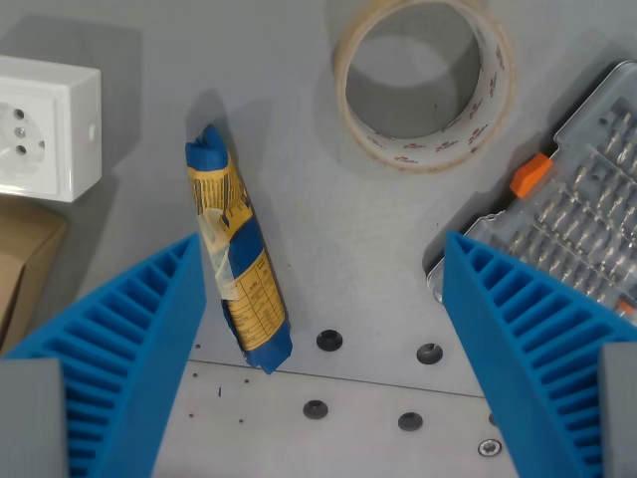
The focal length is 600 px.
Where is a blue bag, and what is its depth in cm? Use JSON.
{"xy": [237, 261], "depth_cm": 34.9}
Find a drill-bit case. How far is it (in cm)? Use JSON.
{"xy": [567, 219], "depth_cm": 35.6}
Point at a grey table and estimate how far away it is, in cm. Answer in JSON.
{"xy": [328, 219], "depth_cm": 37.3}
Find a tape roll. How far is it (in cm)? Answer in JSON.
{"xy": [426, 85], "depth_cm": 33.9}
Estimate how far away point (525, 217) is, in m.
0.35
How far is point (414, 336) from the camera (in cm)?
41.1
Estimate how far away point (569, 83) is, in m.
0.34
